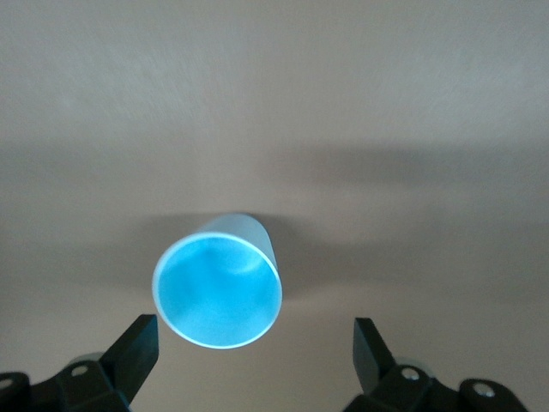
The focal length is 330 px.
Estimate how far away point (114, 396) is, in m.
0.086
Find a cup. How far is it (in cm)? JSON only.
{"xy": [216, 281], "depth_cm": 26.3}
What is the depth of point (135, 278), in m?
0.285
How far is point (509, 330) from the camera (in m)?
0.306
